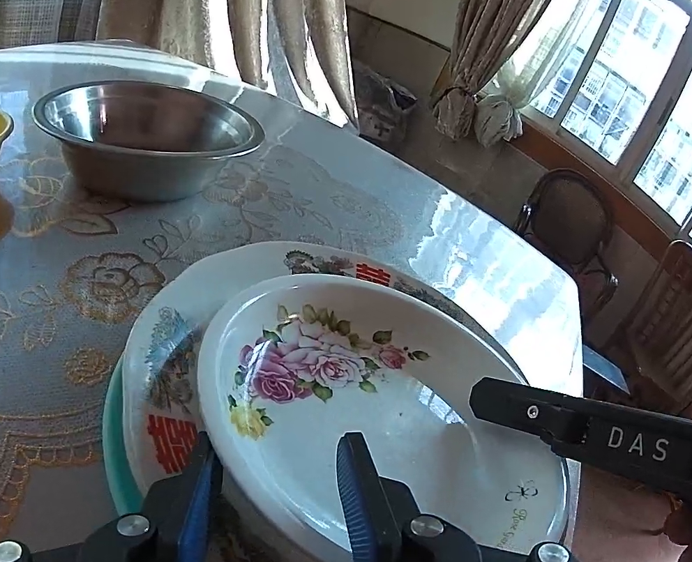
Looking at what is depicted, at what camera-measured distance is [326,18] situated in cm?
124.7

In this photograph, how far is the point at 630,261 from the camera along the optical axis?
1851 millimetres

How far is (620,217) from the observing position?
1847mm

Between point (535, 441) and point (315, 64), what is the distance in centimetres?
140.9

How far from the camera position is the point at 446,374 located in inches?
7.37

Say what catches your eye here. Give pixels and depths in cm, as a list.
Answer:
- teal plate [116,472]: 10.5 cm
- rose plate [353,395]: 16.7 cm

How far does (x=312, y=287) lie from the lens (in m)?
0.185

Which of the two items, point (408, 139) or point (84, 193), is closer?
point (84, 193)

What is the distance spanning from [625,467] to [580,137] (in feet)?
7.743

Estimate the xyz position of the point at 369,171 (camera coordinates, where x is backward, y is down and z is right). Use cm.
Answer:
(-49.9, -13.0, 3.0)

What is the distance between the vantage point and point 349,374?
0.574 feet

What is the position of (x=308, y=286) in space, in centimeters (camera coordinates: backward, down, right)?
(-18.4, 0.3, -1.6)

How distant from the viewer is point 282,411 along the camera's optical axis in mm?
145

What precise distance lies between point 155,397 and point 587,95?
242.2cm

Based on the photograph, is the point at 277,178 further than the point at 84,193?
Yes

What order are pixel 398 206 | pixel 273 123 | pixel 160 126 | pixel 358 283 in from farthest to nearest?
1. pixel 273 123
2. pixel 398 206
3. pixel 160 126
4. pixel 358 283

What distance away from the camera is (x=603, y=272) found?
1750 mm

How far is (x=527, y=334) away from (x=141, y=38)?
1050mm
